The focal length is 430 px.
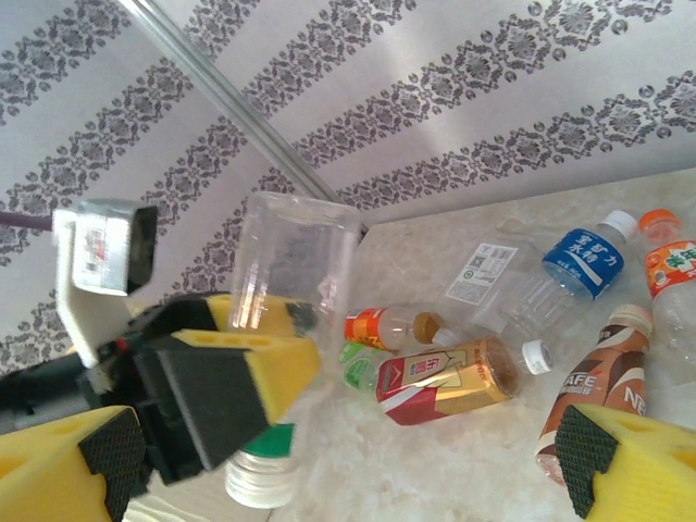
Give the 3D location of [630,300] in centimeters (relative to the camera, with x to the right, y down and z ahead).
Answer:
(27.3, 3.4, 41.0)

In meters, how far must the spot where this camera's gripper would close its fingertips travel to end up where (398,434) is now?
0.441

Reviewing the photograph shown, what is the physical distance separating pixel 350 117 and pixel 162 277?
42.4 cm

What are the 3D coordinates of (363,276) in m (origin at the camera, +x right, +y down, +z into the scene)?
(0.029, 0.021, 0.809)

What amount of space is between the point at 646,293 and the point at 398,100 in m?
0.409

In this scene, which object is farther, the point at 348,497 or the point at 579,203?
the point at 579,203

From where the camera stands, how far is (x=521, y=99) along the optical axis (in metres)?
0.525

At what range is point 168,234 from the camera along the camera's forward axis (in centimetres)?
75.1

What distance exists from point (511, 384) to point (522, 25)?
0.377m

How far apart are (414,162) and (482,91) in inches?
7.36

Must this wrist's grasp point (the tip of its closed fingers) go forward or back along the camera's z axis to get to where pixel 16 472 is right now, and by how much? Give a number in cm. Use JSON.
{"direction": "back", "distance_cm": 2.9}

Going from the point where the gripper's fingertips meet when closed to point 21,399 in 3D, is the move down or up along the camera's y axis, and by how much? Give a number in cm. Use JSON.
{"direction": "down", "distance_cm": 2.8}

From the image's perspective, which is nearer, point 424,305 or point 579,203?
point 579,203

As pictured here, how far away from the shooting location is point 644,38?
0.409 meters

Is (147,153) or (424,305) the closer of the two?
(424,305)

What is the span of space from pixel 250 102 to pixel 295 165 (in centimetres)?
14.7

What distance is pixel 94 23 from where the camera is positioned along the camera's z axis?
0.696m

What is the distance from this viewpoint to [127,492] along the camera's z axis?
0.089m

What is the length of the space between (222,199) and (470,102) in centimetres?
47.8

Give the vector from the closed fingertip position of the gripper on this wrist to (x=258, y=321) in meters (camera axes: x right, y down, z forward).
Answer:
(-0.045, -0.008, 0.119)

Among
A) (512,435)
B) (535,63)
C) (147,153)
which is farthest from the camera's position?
(147,153)

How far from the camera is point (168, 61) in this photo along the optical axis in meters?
0.761

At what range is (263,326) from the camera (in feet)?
0.698

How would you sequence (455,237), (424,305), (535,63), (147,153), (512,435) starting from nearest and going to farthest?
1. (512,435)
2. (535,63)
3. (424,305)
4. (455,237)
5. (147,153)

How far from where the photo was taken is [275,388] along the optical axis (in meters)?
0.186

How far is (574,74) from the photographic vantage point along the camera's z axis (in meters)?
0.468

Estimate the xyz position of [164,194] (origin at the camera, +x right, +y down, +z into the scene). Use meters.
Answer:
(-0.324, -0.126, 0.751)
